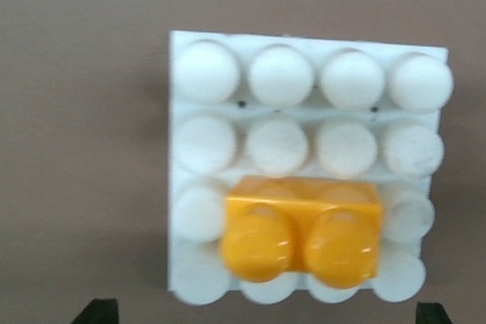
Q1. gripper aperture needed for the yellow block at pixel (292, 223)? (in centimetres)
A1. 4.2

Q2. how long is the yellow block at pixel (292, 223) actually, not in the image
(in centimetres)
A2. 6.0

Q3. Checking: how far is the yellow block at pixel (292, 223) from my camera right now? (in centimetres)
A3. 20.0

